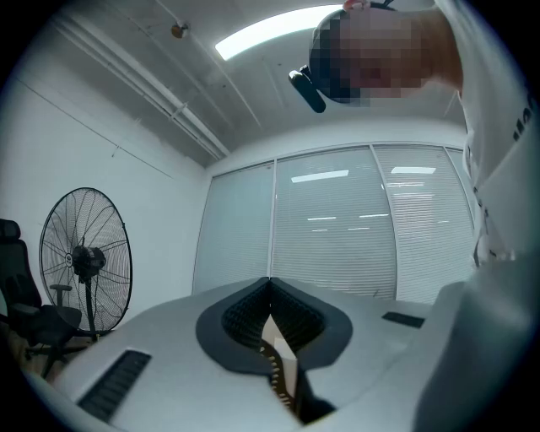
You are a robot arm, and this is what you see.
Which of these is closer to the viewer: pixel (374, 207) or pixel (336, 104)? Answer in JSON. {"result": "pixel (374, 207)"}
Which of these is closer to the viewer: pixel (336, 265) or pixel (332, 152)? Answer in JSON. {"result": "pixel (336, 265)"}
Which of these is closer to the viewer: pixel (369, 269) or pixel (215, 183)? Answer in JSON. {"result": "pixel (369, 269)"}
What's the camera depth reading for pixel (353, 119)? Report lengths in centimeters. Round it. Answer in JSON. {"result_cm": 127}
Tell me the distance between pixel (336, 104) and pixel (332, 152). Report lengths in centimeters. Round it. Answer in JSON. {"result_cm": 108}
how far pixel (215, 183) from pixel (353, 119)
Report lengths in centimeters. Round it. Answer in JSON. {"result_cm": 217}
